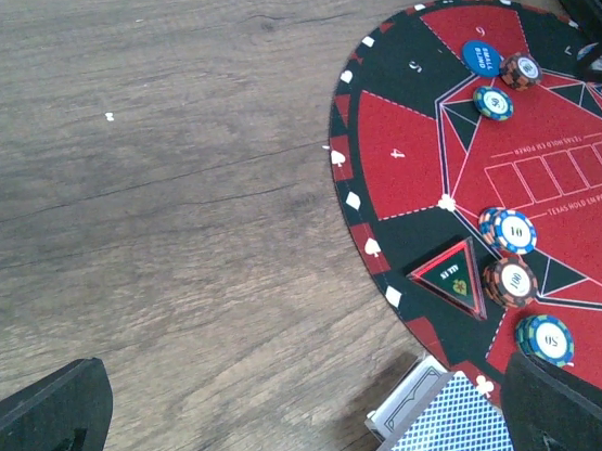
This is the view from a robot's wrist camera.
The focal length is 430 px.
Question: Which one's nearer, point <363, 7> or the card deck @ <446, 441>?
Answer: The card deck @ <446, 441>.

Question: Note to self: check how much farther point <521, 67> is from the camera than point <171, 162>. (in m)
Answer: 0.107 meters farther.

Question: Is the gap between the camera and the black triangular marker @ <453, 279> smaller than 0.18 meters? Yes or no?
Answer: no

Question: Is point <150, 90> less than 0.5 meters out from the lens? Yes or no?
Answer: yes

Question: How much distance separates the camera from point <112, 105> (m)?
Answer: 0.342 meters or so.

Question: Camera distance of point <117, 36> (m)?
Answer: Point <117, 36> sits about 0.370 meters away.

Question: What is the distance between the black triangular marker @ <453, 279> and the card deck @ <446, 441>, measured point to point (m)?
Answer: Around 0.125 meters.

Question: What's the depth of point <417, 300> in this frame (m)?
Answer: About 0.331 meters.

